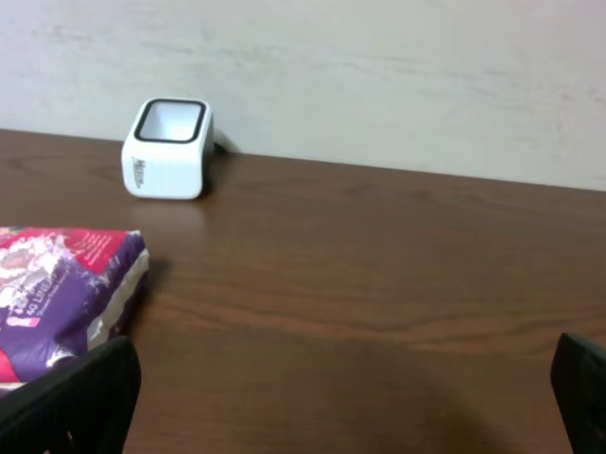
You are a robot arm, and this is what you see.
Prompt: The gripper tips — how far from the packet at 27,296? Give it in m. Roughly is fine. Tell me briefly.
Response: Around 0.24 meters to the packet at 27,296.

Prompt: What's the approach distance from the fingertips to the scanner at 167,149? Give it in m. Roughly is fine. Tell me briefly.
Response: Roughly 0.37 meters.

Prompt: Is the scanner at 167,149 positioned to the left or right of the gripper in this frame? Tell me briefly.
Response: Left, that's it.

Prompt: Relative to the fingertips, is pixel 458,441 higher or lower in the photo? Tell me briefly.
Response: Pixel 458,441 is lower in the photo.

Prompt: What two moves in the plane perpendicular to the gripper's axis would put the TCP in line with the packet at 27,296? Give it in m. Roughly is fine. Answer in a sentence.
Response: The sideways and vertical offset from the gripper's axis to the packet at 27,296 is 0.19 meters to the left and 0.07 meters down.

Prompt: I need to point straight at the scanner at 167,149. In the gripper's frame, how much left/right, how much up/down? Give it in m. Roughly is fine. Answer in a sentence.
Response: Move 0.19 meters to the left and 0.04 meters down.

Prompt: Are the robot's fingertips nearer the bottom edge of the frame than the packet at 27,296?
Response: Yes.

